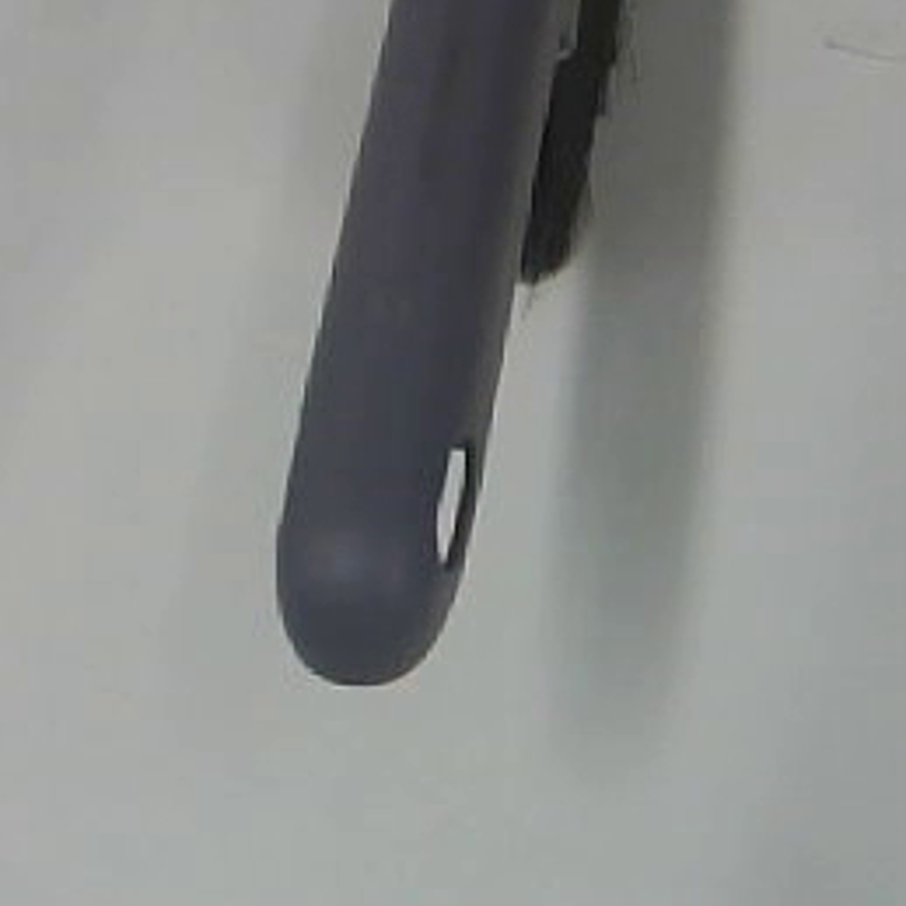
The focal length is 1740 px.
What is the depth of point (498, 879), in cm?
38.4
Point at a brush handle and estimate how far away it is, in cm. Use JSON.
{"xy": [400, 390], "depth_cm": 26.3}
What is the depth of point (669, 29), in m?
0.43
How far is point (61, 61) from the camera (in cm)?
43.6
